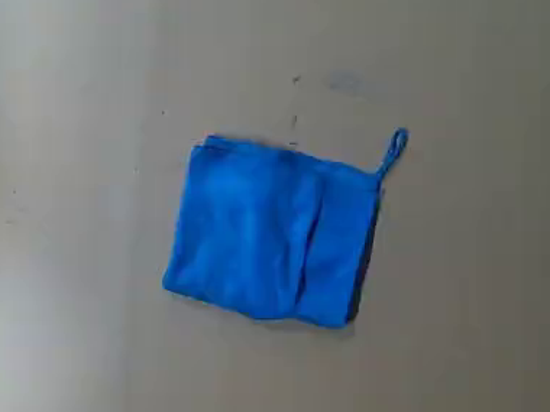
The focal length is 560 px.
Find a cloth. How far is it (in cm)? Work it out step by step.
Position in the image: (277, 232)
Endpoints: (183, 190), (373, 234)
Size in the image = sqrt((373 - 183)^2 + (234 - 190)^2) = 195 px
Physical size ≈ 17.3 cm
Distance from the camera = focal length * physical size / size in the image = 560 * 17.3 / 195 = 49.7 cm
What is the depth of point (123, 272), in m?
0.518
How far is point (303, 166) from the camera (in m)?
0.493
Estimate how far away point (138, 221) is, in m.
0.512
